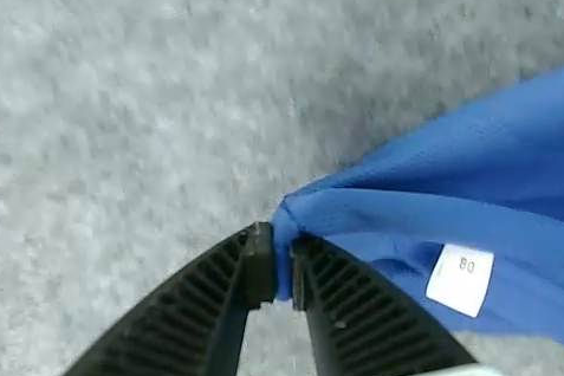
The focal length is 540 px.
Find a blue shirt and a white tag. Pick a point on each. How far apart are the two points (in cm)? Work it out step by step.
Blue shirt: at (538, 172), depth: about 14.7 cm
White tag: at (460, 279), depth: about 15.9 cm
Difference in the image plane: about 3.7 cm
Depth difference = 15.9 - 14.7 = 1.2 cm
Distance = sqrt(difference in the image plane^2 + depth difference^2) = sqrt(3.7^2 + 1.2^2) = 3.9 cm
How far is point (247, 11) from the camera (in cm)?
13.7
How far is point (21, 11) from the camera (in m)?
0.13
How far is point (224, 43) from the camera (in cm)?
14.1
